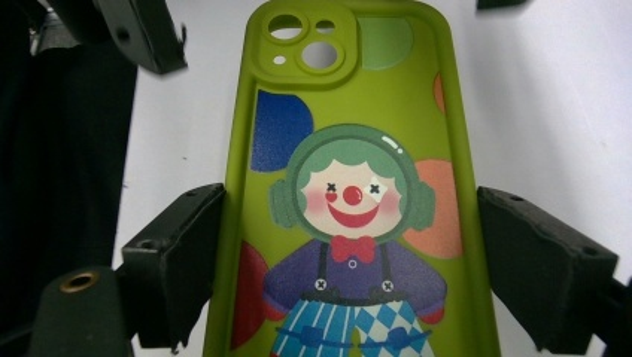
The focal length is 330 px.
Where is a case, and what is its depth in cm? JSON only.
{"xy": [351, 97], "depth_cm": 9.6}
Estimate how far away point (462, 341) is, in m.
0.074
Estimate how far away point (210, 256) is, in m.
0.077
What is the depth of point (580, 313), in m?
0.060
